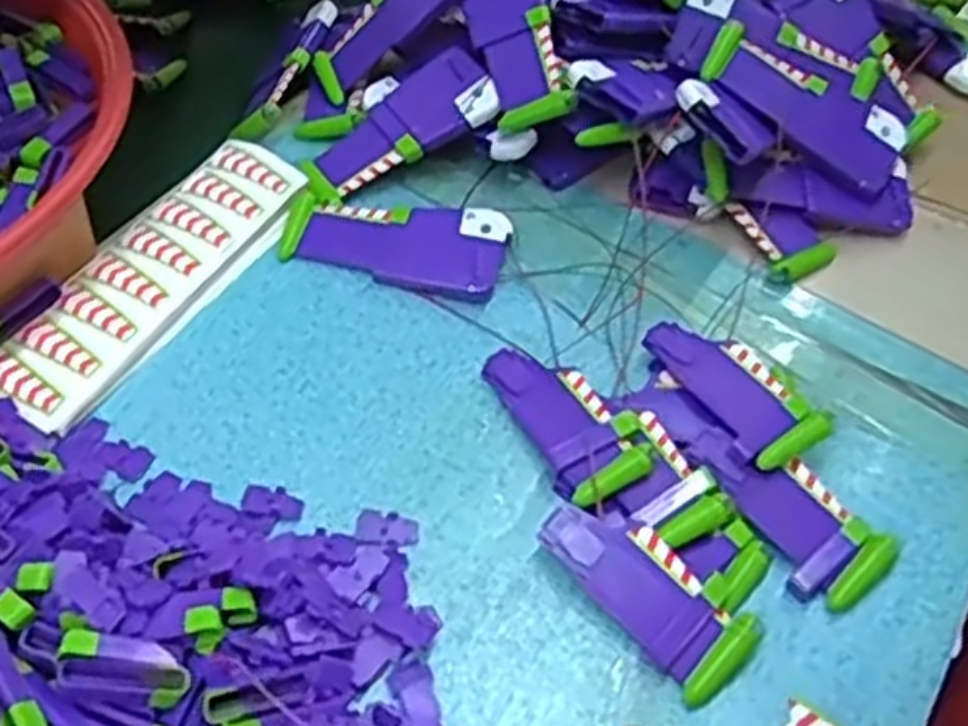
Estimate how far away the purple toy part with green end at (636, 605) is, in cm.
43.8
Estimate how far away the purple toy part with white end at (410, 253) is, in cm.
56.3
